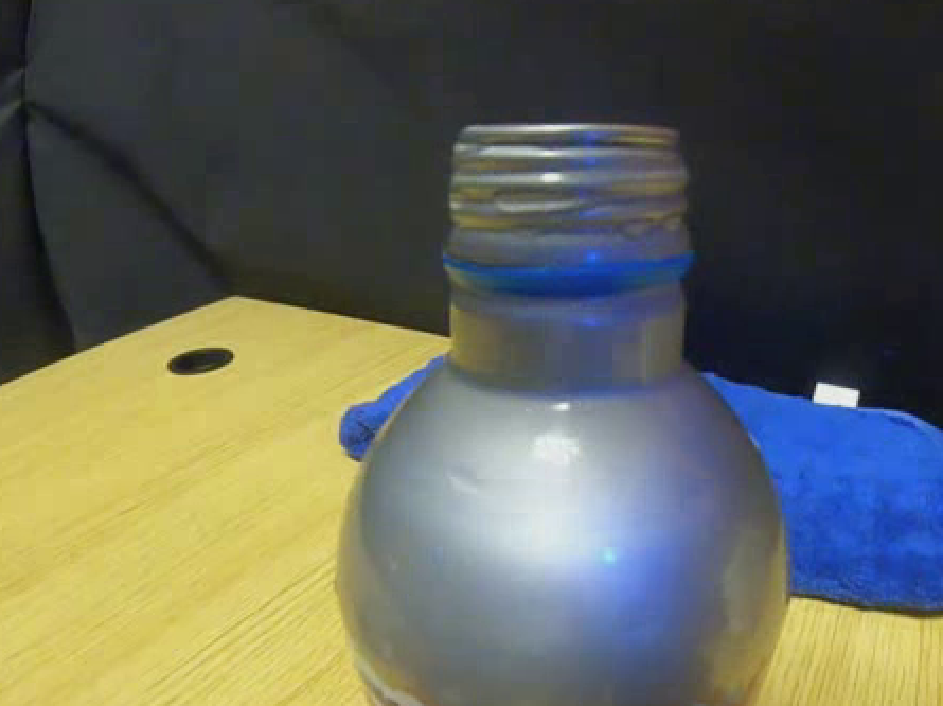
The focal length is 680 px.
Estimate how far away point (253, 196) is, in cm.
43.6
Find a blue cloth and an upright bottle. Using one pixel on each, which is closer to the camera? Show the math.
Blue cloth: at (884, 509), depth ≈ 23.5 cm
Upright bottle: at (562, 556), depth ≈ 6.9 cm
Compare the depths: 6.9 < 23.5
Answer: upright bottle
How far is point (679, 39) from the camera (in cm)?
25.2
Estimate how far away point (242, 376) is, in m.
0.391
